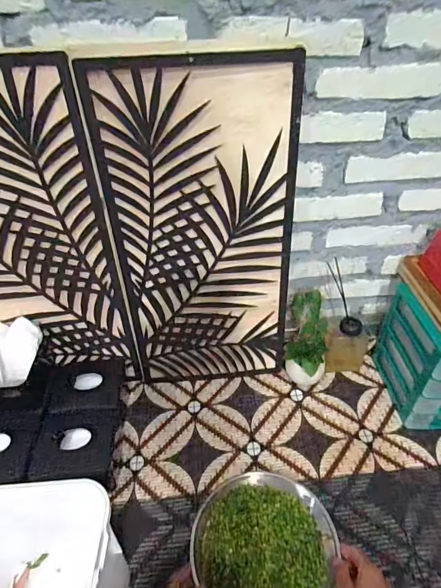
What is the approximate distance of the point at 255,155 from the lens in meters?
0.561

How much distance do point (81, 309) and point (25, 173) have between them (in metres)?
0.250

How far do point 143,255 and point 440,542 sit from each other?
648 millimetres

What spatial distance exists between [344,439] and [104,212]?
0.582 metres

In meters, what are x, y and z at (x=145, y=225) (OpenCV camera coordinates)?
(-0.122, -0.111, 0.612)

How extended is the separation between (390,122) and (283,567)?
2.148 ft

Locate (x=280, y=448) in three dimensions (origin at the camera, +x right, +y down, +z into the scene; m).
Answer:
(0.111, 0.285, 0.684)

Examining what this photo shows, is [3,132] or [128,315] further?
[128,315]

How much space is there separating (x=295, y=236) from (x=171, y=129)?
0.931 ft

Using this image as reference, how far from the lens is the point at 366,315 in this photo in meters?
0.820

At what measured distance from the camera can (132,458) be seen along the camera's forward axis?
681mm

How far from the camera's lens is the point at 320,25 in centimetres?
47.6

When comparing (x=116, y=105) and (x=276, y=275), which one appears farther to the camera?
(x=276, y=275)

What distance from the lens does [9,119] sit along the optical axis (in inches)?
19.77

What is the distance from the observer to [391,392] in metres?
0.760

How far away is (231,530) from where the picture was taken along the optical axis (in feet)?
1.795

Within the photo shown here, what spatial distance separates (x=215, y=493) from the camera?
61.0cm

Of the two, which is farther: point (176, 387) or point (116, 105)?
point (176, 387)

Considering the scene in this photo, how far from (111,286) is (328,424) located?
48.5 cm

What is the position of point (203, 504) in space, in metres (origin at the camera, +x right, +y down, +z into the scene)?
(-0.028, 0.339, 0.599)

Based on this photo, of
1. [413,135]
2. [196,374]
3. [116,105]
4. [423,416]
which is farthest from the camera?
[196,374]

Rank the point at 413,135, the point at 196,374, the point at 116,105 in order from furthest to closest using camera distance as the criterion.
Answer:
the point at 196,374, the point at 413,135, the point at 116,105

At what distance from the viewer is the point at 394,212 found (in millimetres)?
665
